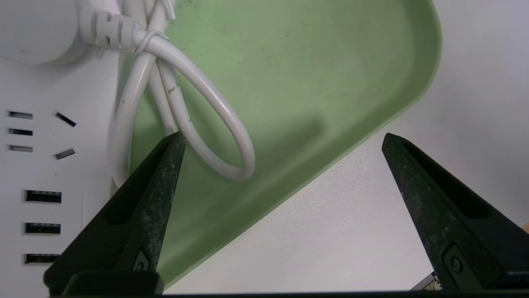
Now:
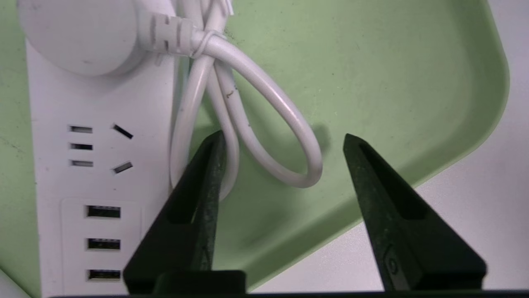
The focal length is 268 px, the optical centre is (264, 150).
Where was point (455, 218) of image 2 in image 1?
hidden
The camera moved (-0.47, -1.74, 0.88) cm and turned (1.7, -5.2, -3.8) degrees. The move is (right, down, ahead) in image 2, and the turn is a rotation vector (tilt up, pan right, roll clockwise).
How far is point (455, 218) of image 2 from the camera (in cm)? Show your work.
Match in image 1: hidden, so can't triangulate
Depth by eye ≈ 16.4 cm
